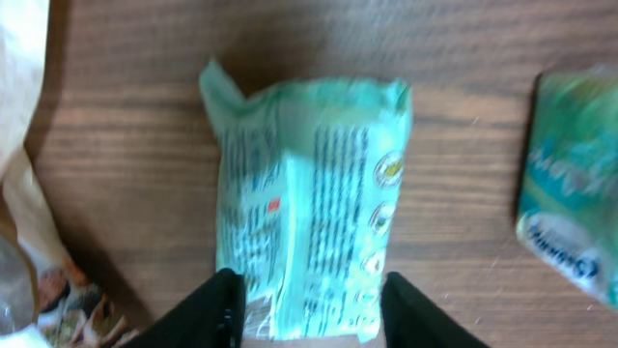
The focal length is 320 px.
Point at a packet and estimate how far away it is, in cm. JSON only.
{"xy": [314, 136], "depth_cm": 9.8}
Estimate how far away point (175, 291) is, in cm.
15.6
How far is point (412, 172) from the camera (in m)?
0.136
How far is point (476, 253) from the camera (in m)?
0.152
